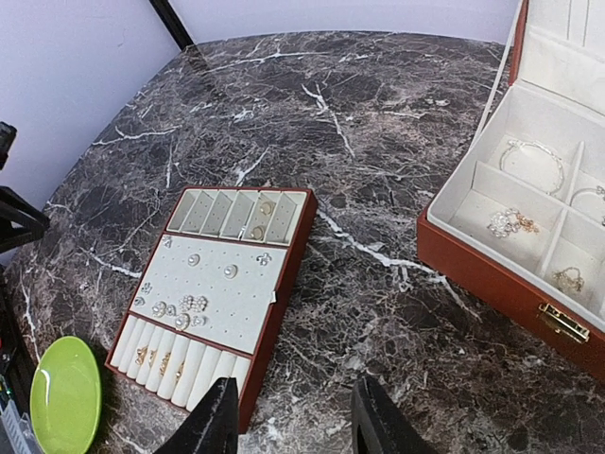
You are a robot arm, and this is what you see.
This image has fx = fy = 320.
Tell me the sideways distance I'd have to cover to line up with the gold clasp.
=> 0.154 metres right to line up with the gold clasp.
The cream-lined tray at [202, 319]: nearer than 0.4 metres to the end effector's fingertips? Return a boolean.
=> true
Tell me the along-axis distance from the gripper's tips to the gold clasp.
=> Around 0.036 metres forward.
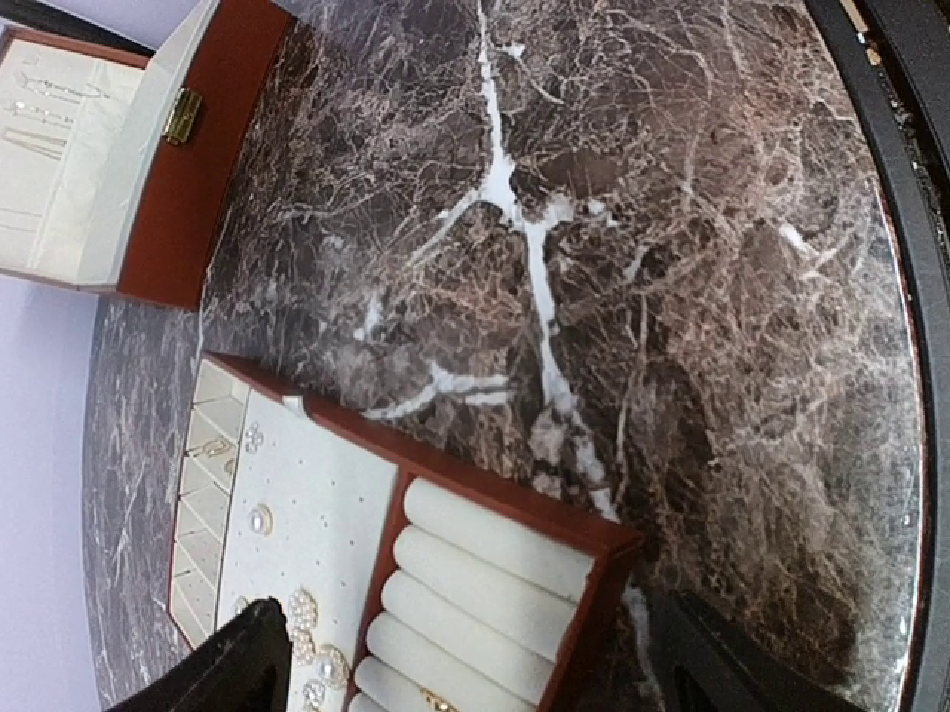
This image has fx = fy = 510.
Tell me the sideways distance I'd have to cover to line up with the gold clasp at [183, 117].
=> 0.177 metres left to line up with the gold clasp at [183, 117].
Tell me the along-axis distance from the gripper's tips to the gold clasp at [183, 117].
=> Around 0.234 metres forward.
